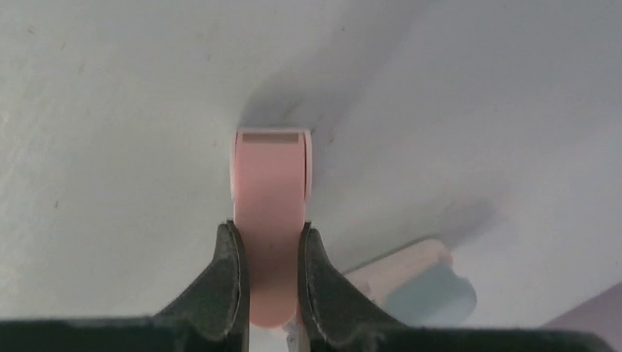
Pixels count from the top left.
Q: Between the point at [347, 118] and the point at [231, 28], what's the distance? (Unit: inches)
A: Roughly 2.2 in in a straight line.
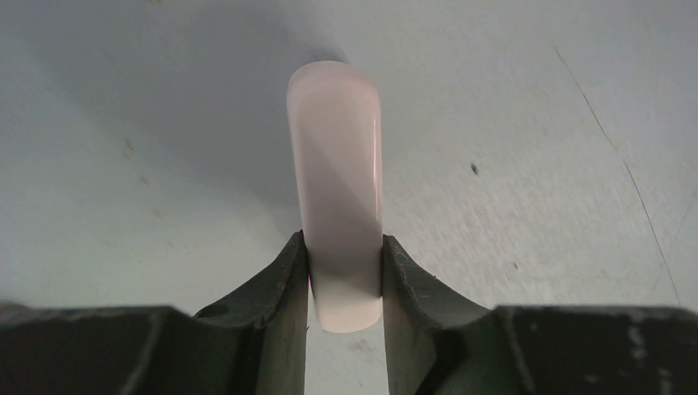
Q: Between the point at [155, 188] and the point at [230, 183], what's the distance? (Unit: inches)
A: Roughly 1.2 in in a straight line.
